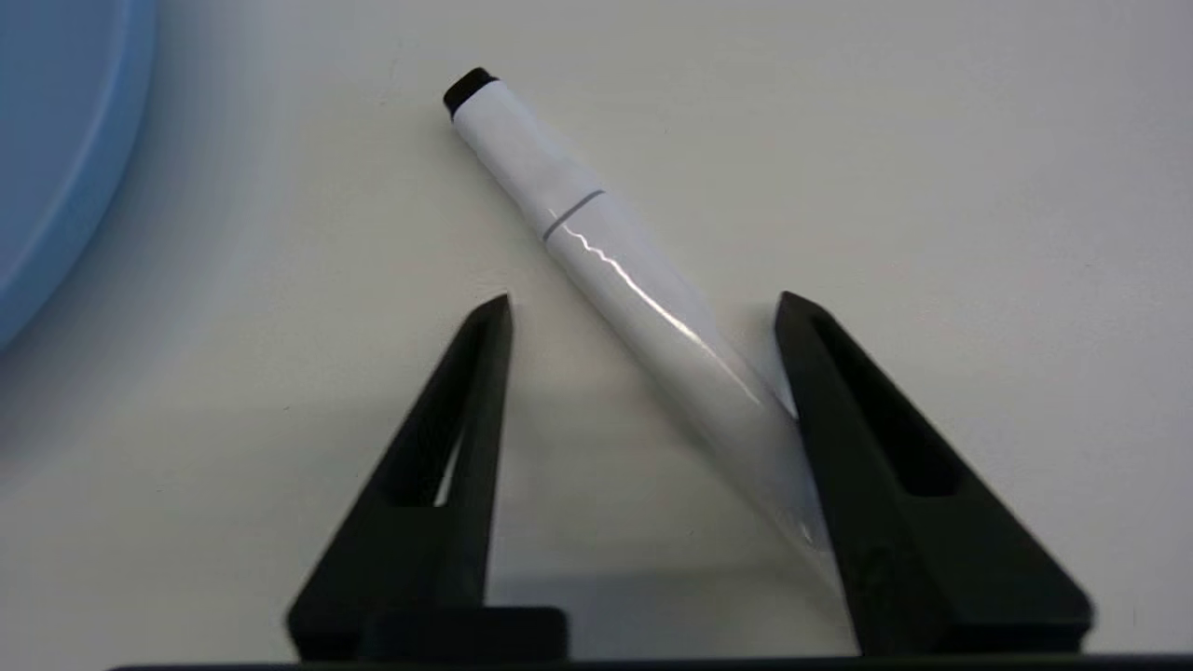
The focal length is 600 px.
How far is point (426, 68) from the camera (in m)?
0.134
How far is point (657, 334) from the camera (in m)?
0.112
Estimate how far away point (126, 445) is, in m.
0.121
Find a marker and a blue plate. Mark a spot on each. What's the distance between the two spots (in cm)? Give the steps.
Marker: at (623, 273), depth ≈ 11.3 cm
Blue plate: at (76, 43), depth ≈ 12.8 cm
Offset across the image ≈ 12.7 cm
Depth offset = 12.8 - 11.3 = 1.5 cm
Total distance = √(offset across the image² + depth offset²) = √(12.7² + 1.5²) = 12.8 cm
